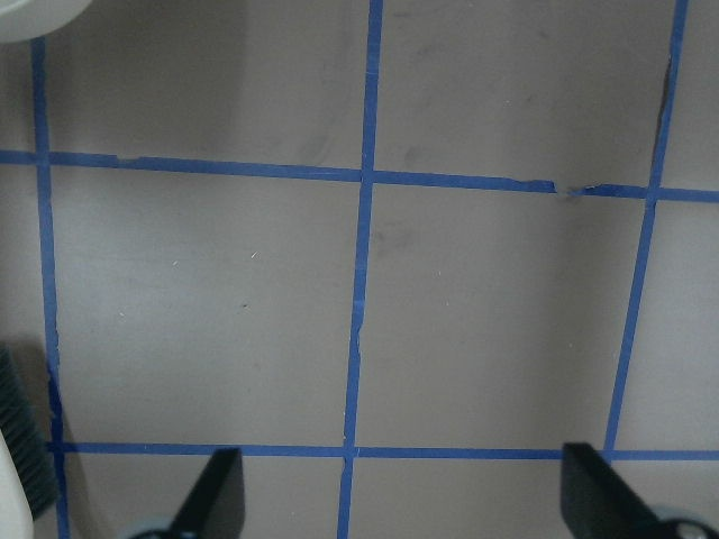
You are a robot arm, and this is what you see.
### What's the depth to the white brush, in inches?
16.1 inches

